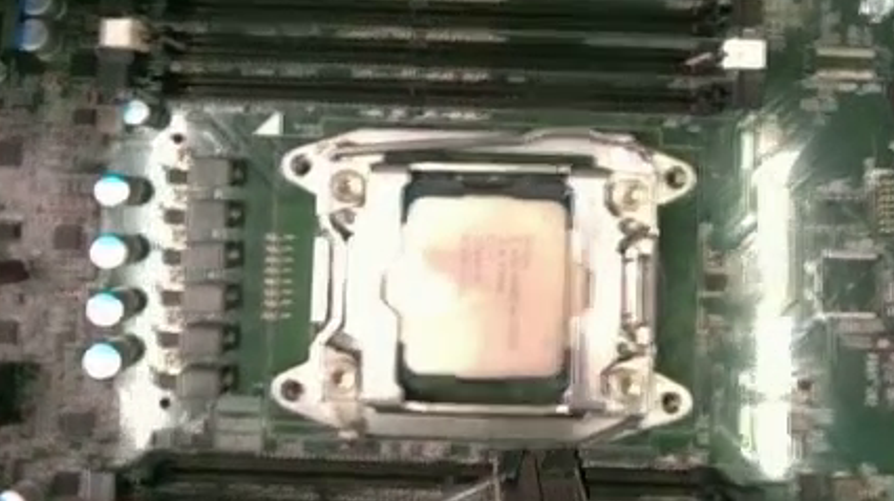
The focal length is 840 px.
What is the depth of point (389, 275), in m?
0.202
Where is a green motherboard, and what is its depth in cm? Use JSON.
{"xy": [846, 277], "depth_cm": 21.0}
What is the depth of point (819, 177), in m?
0.212
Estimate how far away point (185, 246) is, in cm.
20.3
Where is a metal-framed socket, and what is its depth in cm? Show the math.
Position in the image: (624, 277)
Opposite edges: (479, 442), (486, 134)
Size in pixels = sqrt((486 - 479)^2 + (442 - 134)^2) = 308 px
Real size ≈ 7.6 cm
Distance from the camera = focal length * real size / size in pixels = 840 * 7.6 / 308 = 20.7 cm
